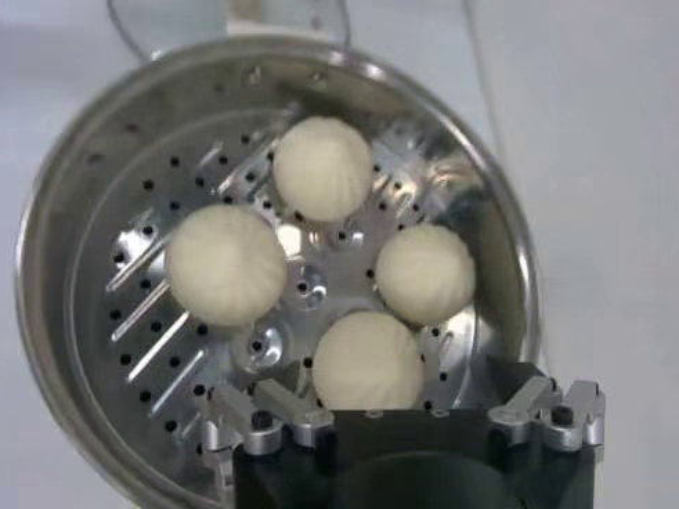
Tell me the distance from the camera to the spot at (271, 262). Answer in cm.
Roughly 27.9 cm.
Tell me the distance from the camera to the spot at (389, 166). Answer in cm.
Roughly 35.9 cm.
Tell me the distance from the camera to the spot at (138, 374). Answer in cm.
Roughly 27.7 cm.
Tell me the distance from the camera to the spot at (123, 472). Answer in cm.
Roughly 20.9 cm.
Tell me the distance from the camera to the spot at (646, 161). Answer in cm.
Roughly 51.9 cm.
